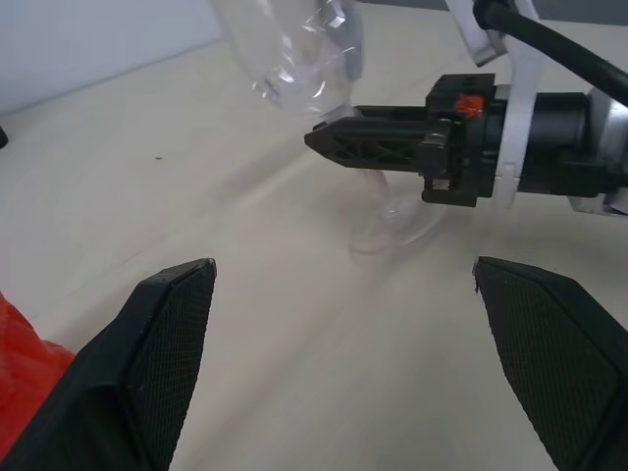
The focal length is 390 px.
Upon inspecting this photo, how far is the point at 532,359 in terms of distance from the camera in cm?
7.7

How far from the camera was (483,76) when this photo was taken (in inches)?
7.07

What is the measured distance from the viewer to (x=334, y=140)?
201 mm

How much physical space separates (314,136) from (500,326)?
0.145 m

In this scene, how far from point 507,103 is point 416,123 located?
0.038 m

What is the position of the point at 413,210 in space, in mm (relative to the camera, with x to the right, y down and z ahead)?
(71, -20, 274)

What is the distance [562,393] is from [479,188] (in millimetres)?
123

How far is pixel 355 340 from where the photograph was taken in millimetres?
206

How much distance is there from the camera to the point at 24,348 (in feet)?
0.488

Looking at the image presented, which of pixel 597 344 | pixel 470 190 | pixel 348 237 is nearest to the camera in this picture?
pixel 597 344

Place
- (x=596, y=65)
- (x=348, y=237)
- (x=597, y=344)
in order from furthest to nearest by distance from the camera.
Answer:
(x=348, y=237) → (x=596, y=65) → (x=597, y=344)

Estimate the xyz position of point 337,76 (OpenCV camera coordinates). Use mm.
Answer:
(12, -79, 186)

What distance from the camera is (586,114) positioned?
157 millimetres

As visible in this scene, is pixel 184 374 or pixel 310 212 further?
pixel 310 212

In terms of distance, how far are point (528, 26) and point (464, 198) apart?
3.02 inches

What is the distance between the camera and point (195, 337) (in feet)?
0.283

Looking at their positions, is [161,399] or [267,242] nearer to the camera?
[161,399]

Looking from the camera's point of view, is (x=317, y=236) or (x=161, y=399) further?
(x=317, y=236)

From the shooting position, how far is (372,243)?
10.08 inches

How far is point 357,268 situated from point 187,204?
15.2 centimetres

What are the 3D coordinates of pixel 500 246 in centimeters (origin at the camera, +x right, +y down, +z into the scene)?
(11.7, 0.5, 24.0)

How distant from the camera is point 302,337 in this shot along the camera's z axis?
0.693ft
